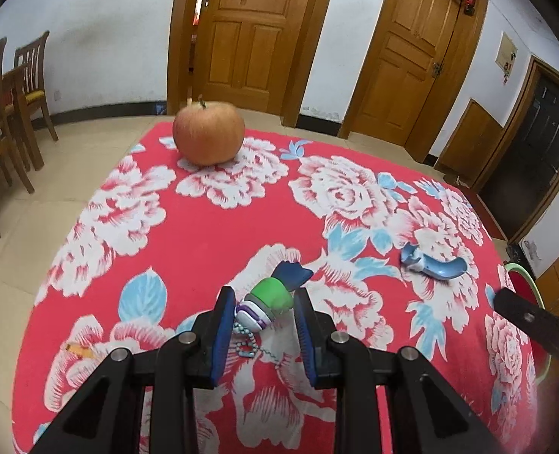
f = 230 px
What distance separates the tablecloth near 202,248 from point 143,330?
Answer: 7.0 cm
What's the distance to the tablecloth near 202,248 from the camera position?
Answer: 15.6 cm
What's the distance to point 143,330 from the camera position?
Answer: 10.7 cm
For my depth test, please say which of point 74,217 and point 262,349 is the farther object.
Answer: Point 74,217
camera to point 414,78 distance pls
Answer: 152.9 cm
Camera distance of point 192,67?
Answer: 150.3 cm
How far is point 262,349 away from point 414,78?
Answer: 235.2 cm
